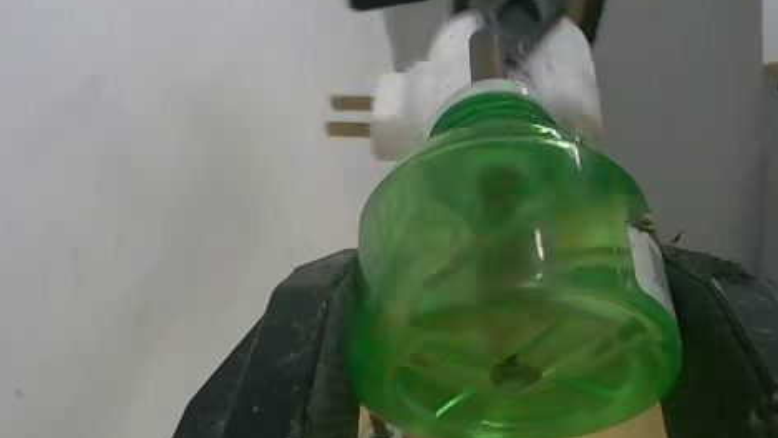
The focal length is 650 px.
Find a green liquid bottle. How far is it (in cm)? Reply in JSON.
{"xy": [518, 324], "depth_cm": 7.4}
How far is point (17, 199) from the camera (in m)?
0.26
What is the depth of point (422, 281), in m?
0.08
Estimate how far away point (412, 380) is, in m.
0.08
